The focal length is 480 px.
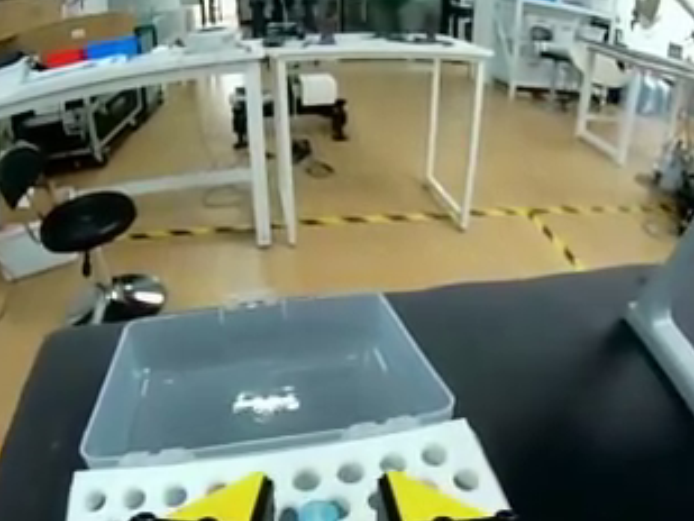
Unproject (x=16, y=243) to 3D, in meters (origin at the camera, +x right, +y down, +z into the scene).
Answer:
(-1.280, -0.090, 1.541)

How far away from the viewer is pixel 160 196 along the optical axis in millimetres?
2228

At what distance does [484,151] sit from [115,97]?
7.875ft

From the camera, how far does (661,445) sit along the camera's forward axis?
202 mm

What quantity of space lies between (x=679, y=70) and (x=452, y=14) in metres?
3.35

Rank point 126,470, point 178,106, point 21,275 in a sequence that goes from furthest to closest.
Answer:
1. point 178,106
2. point 21,275
3. point 126,470

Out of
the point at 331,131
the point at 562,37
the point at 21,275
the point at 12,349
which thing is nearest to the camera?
the point at 12,349

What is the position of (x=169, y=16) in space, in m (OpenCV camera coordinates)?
(-1.953, -2.805, 4.642)

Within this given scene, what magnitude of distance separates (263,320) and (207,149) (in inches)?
109.31

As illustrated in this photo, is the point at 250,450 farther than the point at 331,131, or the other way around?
the point at 331,131

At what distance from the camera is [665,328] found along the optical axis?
26.0 centimetres

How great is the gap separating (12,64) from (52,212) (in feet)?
2.11

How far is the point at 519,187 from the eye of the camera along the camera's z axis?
2.34 m

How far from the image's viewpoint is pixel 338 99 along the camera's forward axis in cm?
284.9

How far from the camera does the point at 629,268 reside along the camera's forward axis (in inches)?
13.51

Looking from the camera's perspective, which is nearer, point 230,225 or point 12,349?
point 12,349

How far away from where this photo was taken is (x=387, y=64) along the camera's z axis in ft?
16.73

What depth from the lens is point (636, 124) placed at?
12.101ft

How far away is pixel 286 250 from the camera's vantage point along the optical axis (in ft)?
5.94

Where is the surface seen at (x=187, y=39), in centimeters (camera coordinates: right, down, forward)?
(-51.5, -74.4, 140.2)

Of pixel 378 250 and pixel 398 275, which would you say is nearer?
pixel 398 275

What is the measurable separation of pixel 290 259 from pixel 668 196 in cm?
227.4

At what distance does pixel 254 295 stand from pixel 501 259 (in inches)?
36.51
